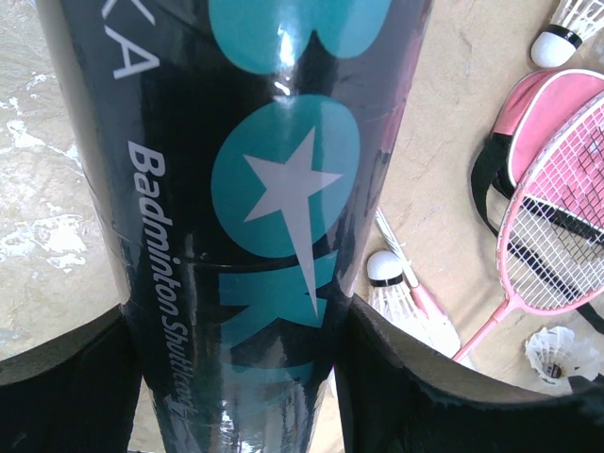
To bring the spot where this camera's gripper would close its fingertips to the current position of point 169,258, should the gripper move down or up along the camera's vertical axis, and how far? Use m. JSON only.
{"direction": "up", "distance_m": 0.021}

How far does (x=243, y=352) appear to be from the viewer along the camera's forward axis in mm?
89

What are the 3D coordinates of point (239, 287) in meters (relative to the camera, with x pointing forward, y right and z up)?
(0.078, -0.012, -0.012)

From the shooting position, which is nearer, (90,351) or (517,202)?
(90,351)

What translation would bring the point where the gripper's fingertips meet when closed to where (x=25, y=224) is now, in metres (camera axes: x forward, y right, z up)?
(0.069, -0.138, 0.028)

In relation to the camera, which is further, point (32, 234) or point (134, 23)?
point (32, 234)

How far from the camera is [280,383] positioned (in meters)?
0.099

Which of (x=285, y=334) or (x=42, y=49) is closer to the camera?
(x=285, y=334)

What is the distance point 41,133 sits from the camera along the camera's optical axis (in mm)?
204

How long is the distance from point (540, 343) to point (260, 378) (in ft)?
1.617

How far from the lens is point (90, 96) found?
0.200ft

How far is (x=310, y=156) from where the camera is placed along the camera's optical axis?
66mm

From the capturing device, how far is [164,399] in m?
0.103

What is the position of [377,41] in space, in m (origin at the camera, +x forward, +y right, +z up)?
(0.062, 0.011, 0.028)

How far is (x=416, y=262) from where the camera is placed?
0.354 metres

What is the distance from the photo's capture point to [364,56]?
2.42 inches

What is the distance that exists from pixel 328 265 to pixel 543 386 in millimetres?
568

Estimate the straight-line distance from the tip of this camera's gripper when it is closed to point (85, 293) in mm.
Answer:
155

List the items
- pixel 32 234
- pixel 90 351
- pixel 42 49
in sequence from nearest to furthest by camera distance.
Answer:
pixel 90 351 < pixel 42 49 < pixel 32 234

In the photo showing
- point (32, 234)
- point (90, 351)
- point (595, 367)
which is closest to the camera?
point (90, 351)

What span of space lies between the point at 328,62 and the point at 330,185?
0.82 inches

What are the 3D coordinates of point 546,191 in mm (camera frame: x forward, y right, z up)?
(345, 199, 29)

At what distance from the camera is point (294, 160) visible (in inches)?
2.58

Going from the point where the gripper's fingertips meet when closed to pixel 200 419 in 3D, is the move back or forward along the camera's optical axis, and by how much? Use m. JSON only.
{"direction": "back", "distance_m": 0.045}

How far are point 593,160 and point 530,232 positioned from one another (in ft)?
0.243

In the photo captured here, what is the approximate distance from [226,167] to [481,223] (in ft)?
1.146

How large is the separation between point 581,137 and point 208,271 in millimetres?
362
